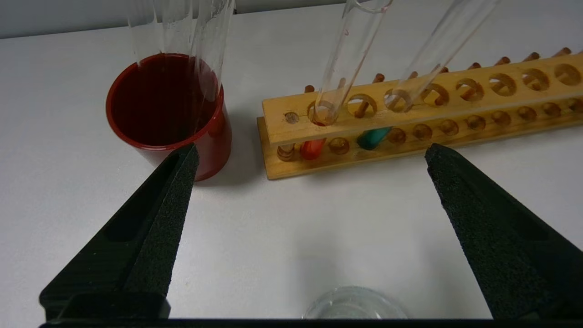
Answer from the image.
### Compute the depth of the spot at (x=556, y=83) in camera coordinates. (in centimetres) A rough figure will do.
24 centimetres.

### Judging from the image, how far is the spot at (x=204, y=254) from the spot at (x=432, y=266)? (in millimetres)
208 millimetres.

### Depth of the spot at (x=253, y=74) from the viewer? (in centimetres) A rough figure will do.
34 centimetres.

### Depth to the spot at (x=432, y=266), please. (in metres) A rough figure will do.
0.27 metres.

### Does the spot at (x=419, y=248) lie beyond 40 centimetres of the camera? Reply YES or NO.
NO.

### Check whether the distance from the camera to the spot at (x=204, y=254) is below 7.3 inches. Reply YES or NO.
NO.

